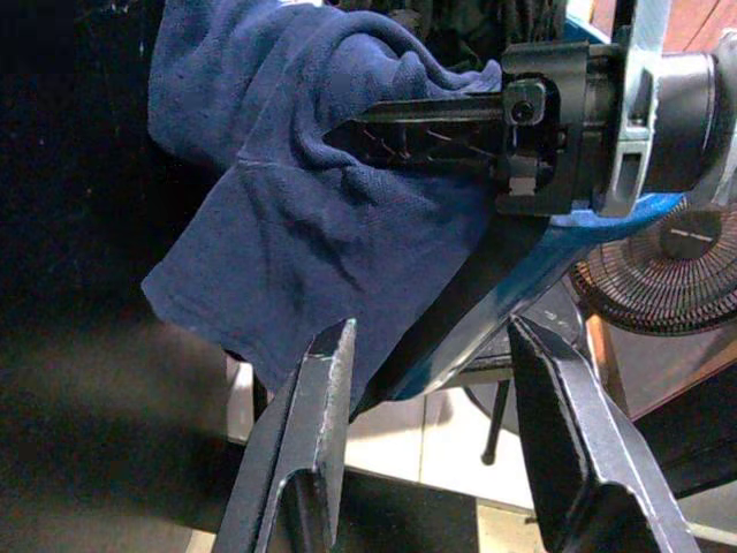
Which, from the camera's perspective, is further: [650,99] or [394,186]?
[394,186]

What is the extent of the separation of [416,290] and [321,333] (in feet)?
0.419

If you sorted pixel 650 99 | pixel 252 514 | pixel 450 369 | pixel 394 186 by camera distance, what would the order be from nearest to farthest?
pixel 252 514 < pixel 650 99 < pixel 394 186 < pixel 450 369

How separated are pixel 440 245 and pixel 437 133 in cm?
5.2

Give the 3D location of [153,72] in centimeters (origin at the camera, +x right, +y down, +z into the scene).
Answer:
(-10.8, -10.0, 22.9)

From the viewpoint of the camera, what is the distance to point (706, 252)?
644 mm

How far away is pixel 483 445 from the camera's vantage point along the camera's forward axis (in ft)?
2.996

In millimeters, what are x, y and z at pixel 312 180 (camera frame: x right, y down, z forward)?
(-27, -42, 208)

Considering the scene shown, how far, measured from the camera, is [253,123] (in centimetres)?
22.0

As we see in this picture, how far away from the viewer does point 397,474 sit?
835mm

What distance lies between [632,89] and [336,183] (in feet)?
0.379

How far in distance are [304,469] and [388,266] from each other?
0.500 ft

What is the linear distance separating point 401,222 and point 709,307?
655 millimetres

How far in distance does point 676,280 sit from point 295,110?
2.165 feet

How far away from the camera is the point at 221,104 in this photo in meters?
0.227

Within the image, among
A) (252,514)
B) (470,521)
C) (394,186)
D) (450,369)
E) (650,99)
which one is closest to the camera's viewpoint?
(252,514)

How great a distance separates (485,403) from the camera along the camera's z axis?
37.65 inches

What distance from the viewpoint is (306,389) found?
8.0 cm

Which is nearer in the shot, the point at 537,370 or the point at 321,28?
the point at 537,370

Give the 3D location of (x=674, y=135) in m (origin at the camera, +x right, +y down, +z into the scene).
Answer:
(0.103, -0.047, 0.157)

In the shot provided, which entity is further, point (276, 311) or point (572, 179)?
point (276, 311)

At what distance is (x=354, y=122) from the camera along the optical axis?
192mm

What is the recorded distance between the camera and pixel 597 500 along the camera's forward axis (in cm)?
6.8
